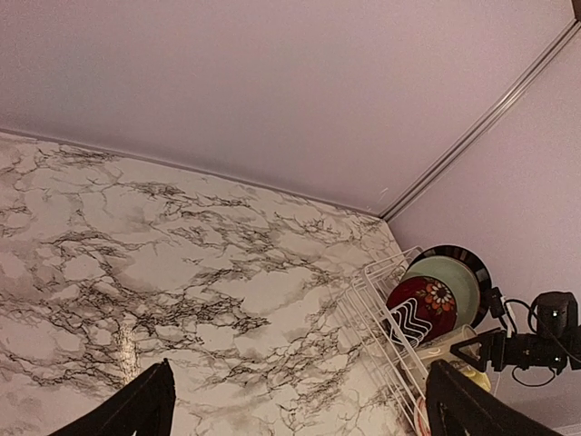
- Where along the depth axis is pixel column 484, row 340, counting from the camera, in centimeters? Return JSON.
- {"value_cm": 42.1}
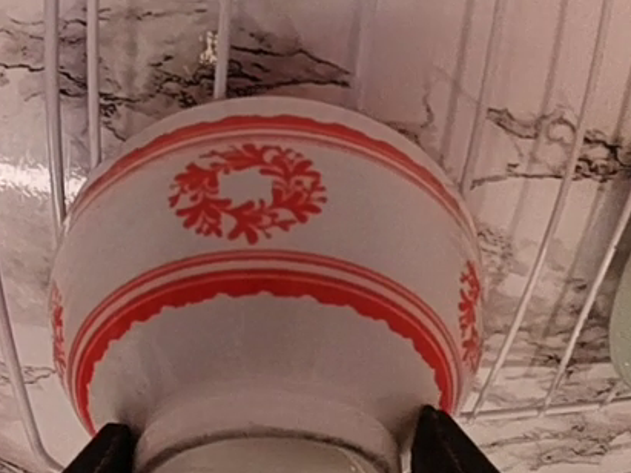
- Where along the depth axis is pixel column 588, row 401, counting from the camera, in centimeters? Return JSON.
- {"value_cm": 21.1}
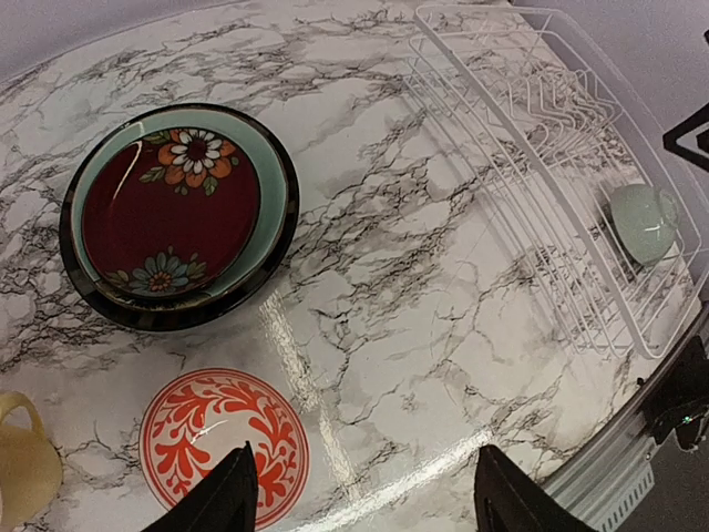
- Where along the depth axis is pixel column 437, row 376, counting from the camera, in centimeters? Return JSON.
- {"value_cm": 31.8}
